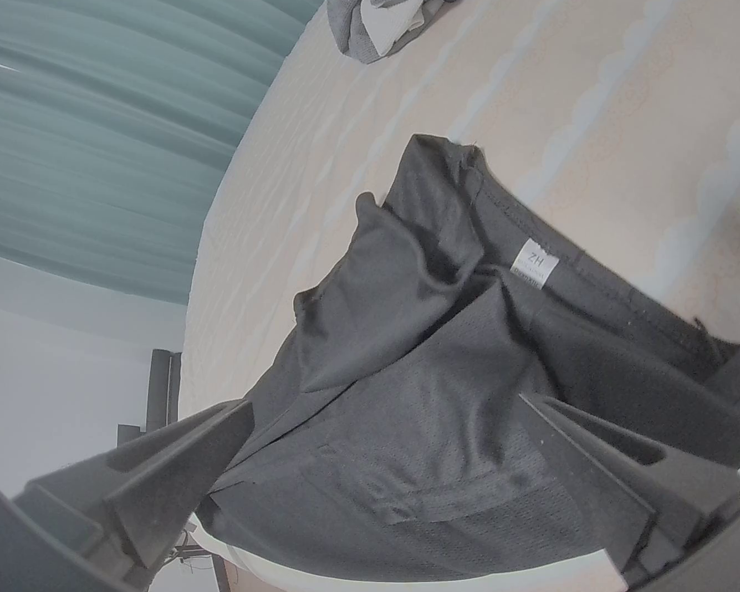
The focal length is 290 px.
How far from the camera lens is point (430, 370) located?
14.5 cm

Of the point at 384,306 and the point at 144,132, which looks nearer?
the point at 384,306

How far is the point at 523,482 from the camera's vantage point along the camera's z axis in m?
0.100

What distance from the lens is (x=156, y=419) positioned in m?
1.840

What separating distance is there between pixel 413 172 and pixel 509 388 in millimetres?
140

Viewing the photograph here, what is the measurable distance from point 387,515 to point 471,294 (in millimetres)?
140

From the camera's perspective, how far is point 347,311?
0.715 ft

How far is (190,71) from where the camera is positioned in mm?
1022

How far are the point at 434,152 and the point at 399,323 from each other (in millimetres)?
113

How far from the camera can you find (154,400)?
1.900 metres

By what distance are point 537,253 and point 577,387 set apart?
6.4 centimetres

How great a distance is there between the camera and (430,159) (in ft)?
0.555

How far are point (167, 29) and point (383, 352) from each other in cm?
169.8

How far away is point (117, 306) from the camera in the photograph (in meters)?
1.971

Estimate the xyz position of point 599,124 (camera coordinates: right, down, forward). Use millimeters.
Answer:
(114, -81, 102)

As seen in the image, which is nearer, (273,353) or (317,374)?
(317,374)

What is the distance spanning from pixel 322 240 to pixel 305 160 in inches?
6.76

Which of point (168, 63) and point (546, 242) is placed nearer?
point (546, 242)

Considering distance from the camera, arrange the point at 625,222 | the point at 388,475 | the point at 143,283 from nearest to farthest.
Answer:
the point at 625,222, the point at 388,475, the point at 143,283

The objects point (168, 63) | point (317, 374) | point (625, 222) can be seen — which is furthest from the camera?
point (168, 63)

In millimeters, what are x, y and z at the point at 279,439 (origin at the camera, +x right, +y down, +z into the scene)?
(-90, 146, 271)

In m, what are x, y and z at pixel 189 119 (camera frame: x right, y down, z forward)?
(-0.990, -0.923, 1.222)

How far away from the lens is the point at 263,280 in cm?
41.2
